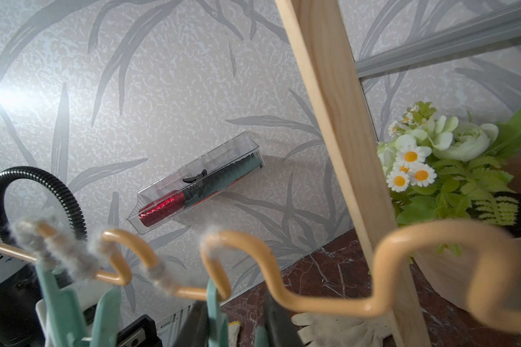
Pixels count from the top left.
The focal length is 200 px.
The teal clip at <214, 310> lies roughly 18 millimeters from the fingertips.
